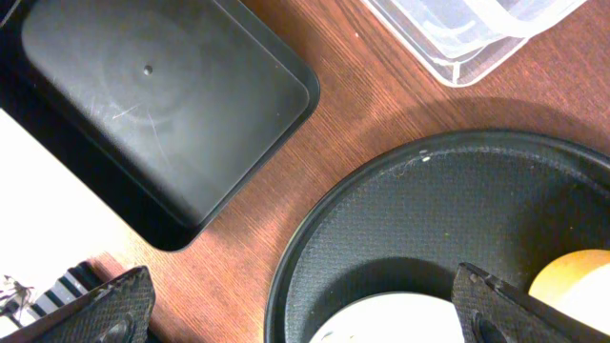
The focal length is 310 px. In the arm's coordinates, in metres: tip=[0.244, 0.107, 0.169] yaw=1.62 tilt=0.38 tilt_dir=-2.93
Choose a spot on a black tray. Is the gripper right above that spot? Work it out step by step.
Black tray: at (176, 82)
Where the gripper would land: (318, 193)
Gap right in the image ≈ -0.124 m
Gap up in the image ≈ 0.096 m
Image right, in the arm's axes = (cos(yaw), sin(yaw)) = (cos(1.62), sin(1.62)) = (-0.049, 0.999)
Image up, in the arm's axes = (-sin(yaw), cos(yaw)) = (-0.999, -0.049)
Move = gap right × image right + gap up × image up = -0.124 × (-0.049, 0.999) + 0.096 × (-0.999, -0.049) = (-0.090, -0.129) m
Target = tip + move = (0.244, 0.107) + (-0.090, -0.129) = (0.154, -0.022) m
Distance to move = √((-0.090)² + (-0.129)²) = 0.157 m
Lined up (within 0.02 m)? 0.157 ≥ 0.02, so no
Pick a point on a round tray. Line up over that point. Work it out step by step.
Round tray: at (483, 198)
Where the gripper would land: (318, 193)
Gap right in the image ≈ 0.142 m
Gap up in the image ≈ -0.002 m
Image right, in the arm's axes = (cos(yaw), sin(yaw)) = (cos(1.62), sin(1.62)) = (-0.049, 0.999)
Image up, in the arm's axes = (-sin(yaw), cos(yaw)) = (-0.999, -0.049)
Move = gap right × image right + gap up × image up = 0.142 × (-0.049, 0.999) + (-0.002) × (-0.999, -0.049) = (-0.005, 0.142) m
Target = tip + move = (0.244, 0.107) + (-0.005, 0.142) = (0.239, 0.249) m
Distance to move = √((-0.005)² + 0.142²) = 0.142 m
Lined up already (within 0.02 m)? 0.142 ≥ 0.02, so no
